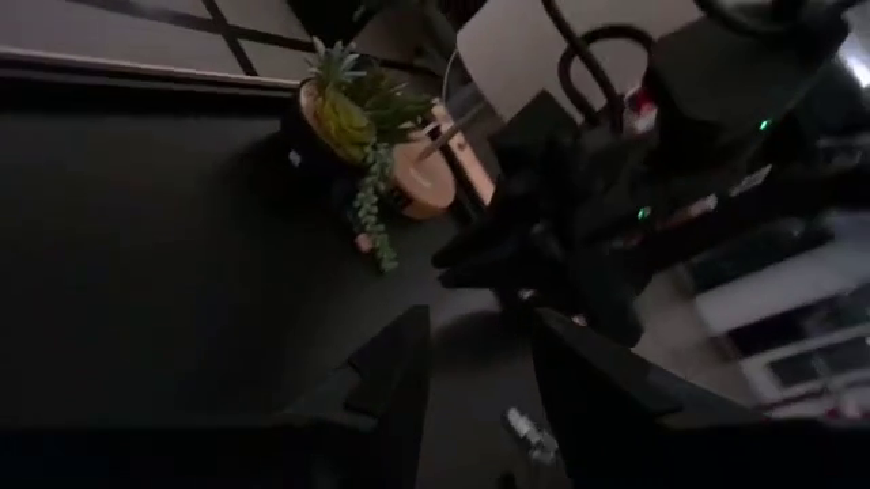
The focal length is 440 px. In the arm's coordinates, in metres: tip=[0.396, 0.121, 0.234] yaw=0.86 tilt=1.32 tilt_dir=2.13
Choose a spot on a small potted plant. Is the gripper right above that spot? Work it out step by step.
Small potted plant: at (355, 116)
Spot straight below the gripper: below the picture
Error right in the picture ≈ 0.013 m
Error up in the picture ≈ 0.308 m
Picture right, in the arm's axes = (cos(yaw), sin(yaw)) = (cos(0.86), sin(0.86)) = (0.652, 0.758)
Picture up, in the arm's axes = (-sin(yaw), cos(yaw)) = (-0.758, 0.652)
Move = error right × picture right + error up × picture up = 0.013 × (0.652, 0.758) + 0.308 × (-0.758, 0.652) = (-0.225, 0.211) m
Target = tip + move = (0.396, 0.121) + (-0.225, 0.211) = (0.171, 0.332) m
Length of the move = √((-0.225)² + 0.211²) = 0.308 m
Lined up (within 0.02 m)? 0.308 ≥ 0.02, so no
